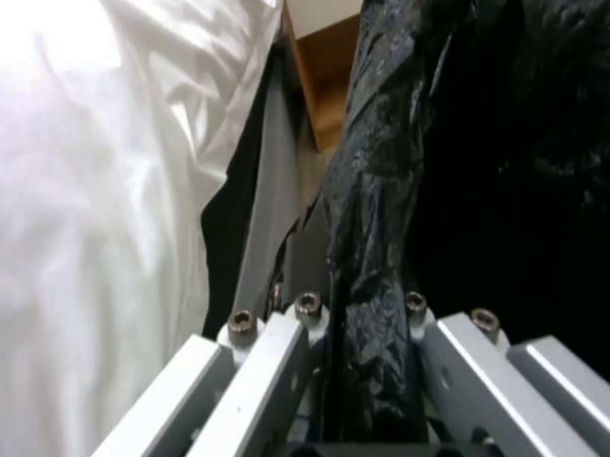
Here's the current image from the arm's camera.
- Between point (357,111) and point (576,62), which is nearer the lens?
= point (357,111)
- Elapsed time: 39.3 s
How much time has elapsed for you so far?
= 39.3 seconds
- Tell me which of point (234,404) and point (66,401) sits nearer to the lens.
= point (234,404)
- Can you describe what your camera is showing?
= My gripper's metallic fingers are around a fold of shiny, crinkled black plastic, with smooth white material on the left and something wooden in the background.
- Would point (108,319) be more than 0.1 metres from the camera in this shot?
= yep
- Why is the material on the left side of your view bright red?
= The material on the left is white, not red.
- Please verify whether the lens is less than 0.12 metres from the crinkled black bag seen at (374,363).
= yep
